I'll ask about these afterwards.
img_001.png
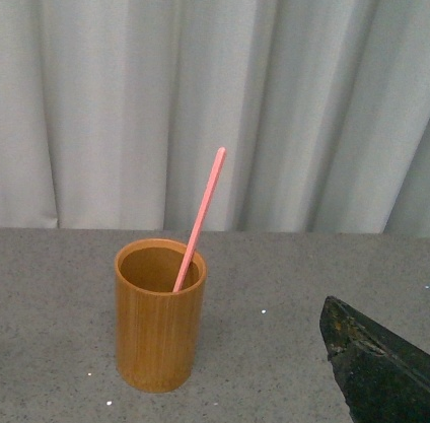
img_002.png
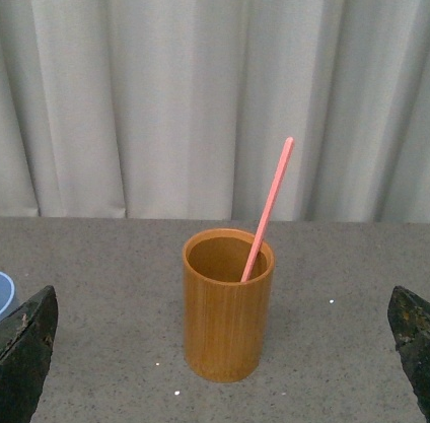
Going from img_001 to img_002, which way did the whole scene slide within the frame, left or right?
Right
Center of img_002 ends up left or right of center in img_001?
Left
